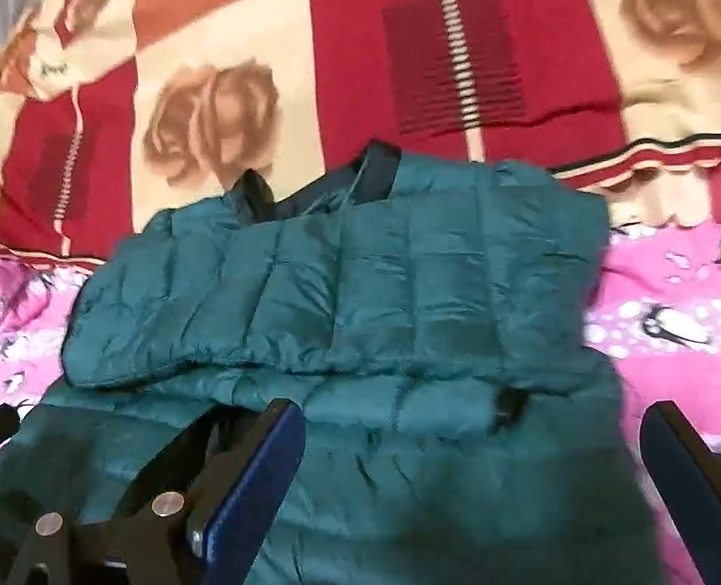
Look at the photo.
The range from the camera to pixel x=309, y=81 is 42.4 centimeters.
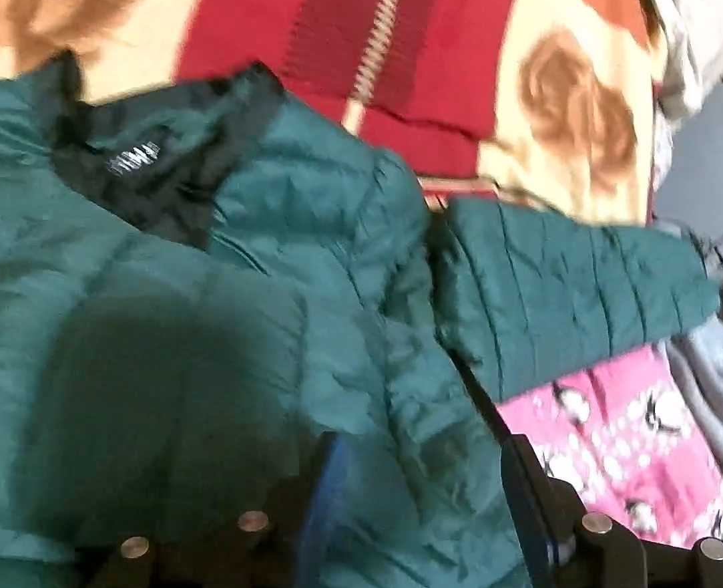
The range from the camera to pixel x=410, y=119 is 31.9 centimeters.
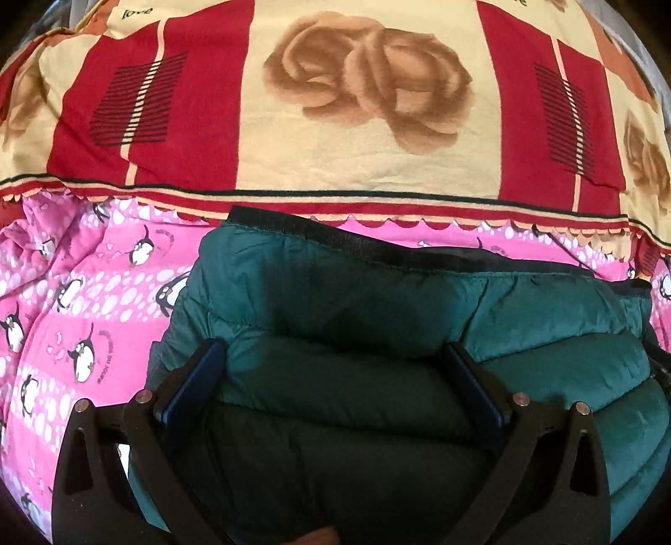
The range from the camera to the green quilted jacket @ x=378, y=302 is 12.2 centimeters.
